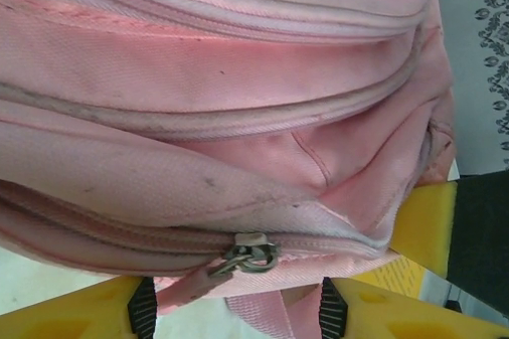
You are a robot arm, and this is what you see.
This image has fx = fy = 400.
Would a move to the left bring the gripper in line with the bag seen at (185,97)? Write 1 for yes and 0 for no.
1
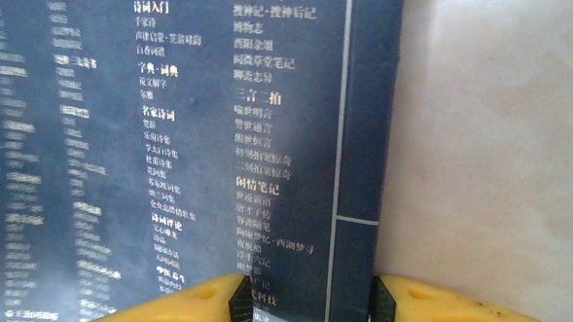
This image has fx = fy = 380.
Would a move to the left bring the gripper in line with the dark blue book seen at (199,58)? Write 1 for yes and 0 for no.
1
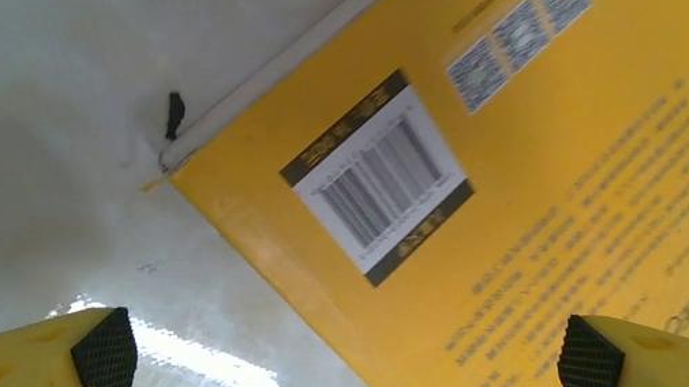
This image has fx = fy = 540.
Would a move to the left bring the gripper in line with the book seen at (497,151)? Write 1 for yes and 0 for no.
0
